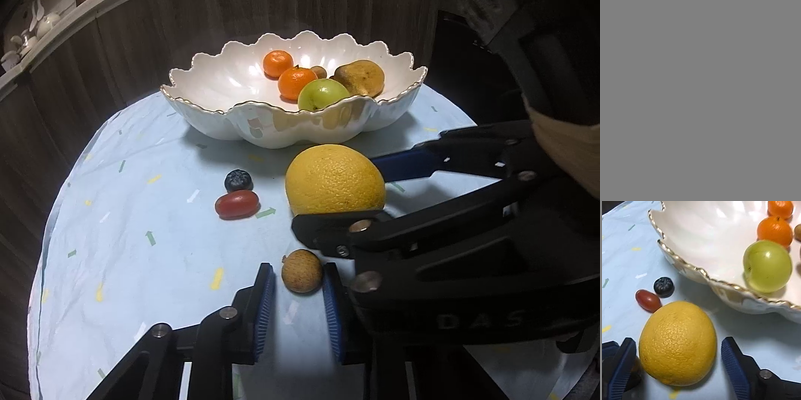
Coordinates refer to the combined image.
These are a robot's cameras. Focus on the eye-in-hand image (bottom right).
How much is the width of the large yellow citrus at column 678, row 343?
2.0 in
